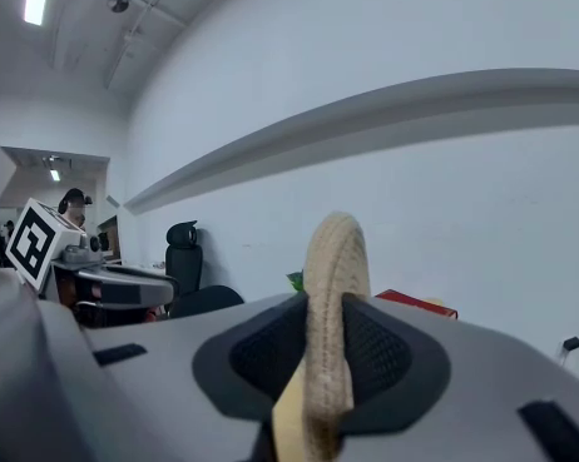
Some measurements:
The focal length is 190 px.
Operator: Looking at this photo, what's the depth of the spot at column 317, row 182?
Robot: 79.0cm
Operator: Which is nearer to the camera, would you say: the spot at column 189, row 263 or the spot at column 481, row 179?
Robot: The spot at column 481, row 179
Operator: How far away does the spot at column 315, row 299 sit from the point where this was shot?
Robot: 10.5cm
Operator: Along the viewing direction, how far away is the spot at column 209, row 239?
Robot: 129.4cm
